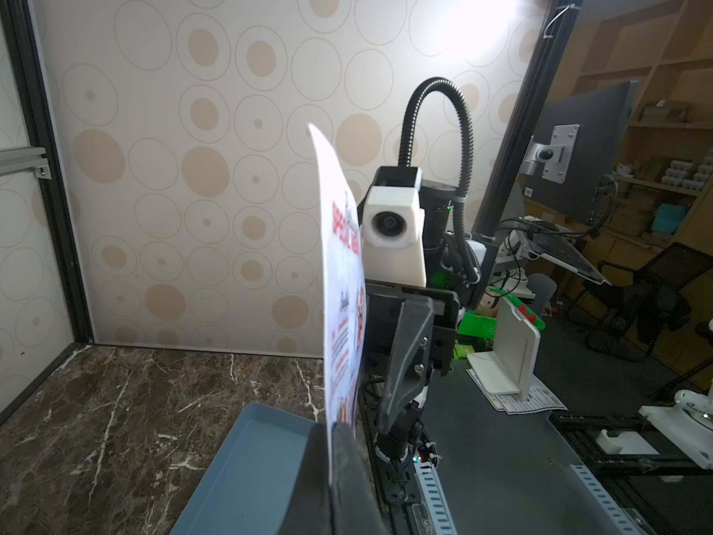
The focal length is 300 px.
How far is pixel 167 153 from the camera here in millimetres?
625

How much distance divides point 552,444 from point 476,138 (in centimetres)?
69.7

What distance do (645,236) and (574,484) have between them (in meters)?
3.02

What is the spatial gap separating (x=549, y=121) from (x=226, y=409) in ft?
3.27

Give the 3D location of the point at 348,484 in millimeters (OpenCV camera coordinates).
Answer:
(-2, 46, 68)

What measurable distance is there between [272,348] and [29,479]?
1.699 ft

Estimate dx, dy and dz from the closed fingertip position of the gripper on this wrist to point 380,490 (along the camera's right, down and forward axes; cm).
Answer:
(5.1, 33.7, 46.7)

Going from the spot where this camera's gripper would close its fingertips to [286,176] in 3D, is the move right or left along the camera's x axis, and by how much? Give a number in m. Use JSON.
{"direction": "left", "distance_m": 0.158}

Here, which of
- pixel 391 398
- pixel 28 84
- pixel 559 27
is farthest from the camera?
pixel 559 27

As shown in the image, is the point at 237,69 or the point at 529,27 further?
the point at 529,27

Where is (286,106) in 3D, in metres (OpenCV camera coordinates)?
(-0.154, -0.324, 0.631)

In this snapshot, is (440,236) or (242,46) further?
(242,46)

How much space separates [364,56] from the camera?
0.62 metres

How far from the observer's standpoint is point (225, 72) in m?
0.59

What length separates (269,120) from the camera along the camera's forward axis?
25.01 inches

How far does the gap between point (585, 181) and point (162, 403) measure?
963 mm

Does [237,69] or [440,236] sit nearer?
[440,236]

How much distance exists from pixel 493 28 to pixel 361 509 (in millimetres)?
820

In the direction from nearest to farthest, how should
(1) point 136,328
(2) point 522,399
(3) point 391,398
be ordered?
(3) point 391,398, (1) point 136,328, (2) point 522,399

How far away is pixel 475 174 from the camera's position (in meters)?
0.76

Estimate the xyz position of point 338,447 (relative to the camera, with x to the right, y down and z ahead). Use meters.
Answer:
(-0.005, 0.044, 0.078)

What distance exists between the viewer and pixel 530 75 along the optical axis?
686mm

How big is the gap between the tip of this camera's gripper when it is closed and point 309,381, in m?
0.70

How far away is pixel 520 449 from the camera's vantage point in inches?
28.27

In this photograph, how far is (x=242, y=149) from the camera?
0.65 metres

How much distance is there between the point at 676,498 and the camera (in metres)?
0.71

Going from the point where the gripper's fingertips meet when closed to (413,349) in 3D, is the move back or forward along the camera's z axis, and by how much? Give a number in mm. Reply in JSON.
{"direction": "forward", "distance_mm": 92}
